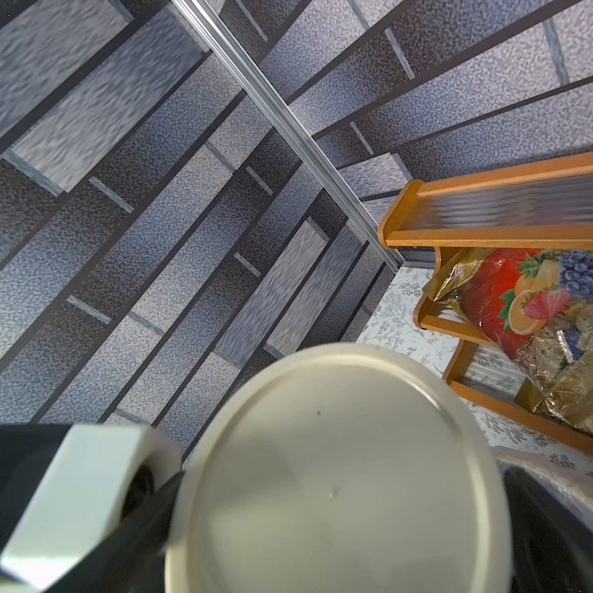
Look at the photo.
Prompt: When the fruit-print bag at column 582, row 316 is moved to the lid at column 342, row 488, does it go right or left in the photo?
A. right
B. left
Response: B

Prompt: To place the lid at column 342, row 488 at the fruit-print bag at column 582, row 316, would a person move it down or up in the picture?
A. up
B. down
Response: A

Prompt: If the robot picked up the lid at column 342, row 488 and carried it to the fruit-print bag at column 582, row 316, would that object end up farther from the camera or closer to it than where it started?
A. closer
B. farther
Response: B

